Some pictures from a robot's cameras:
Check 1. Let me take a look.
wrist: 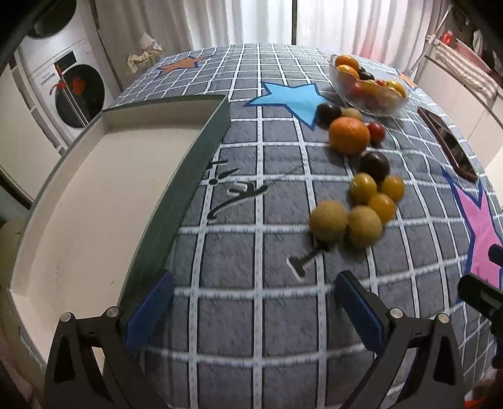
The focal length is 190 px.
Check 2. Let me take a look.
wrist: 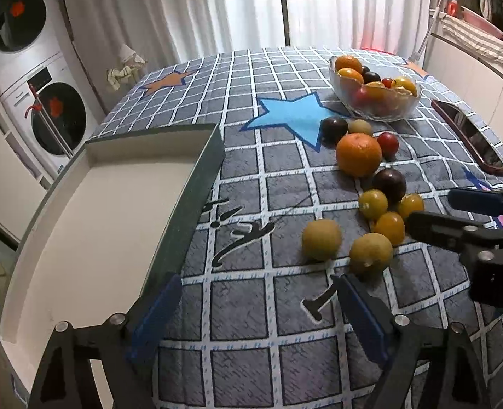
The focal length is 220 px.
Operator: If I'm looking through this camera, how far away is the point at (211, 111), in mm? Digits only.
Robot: 269
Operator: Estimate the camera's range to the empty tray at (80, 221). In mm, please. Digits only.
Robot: 184
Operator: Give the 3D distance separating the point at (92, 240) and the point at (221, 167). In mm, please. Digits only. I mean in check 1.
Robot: 135
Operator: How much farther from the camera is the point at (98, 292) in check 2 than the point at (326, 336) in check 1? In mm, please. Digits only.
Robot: 38
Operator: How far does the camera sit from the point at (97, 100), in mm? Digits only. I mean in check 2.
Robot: 1432
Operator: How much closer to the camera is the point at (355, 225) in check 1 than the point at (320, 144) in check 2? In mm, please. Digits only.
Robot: 92
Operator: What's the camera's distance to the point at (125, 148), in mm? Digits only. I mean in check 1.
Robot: 183
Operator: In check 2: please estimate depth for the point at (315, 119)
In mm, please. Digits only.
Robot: 226
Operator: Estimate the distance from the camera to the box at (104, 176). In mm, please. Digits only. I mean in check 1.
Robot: 164
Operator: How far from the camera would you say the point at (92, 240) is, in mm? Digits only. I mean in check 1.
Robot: 127
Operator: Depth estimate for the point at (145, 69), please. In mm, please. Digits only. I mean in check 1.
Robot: 1110
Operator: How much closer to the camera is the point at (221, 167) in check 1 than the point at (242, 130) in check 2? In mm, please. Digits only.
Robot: 71
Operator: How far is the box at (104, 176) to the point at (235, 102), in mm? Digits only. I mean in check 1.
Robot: 179
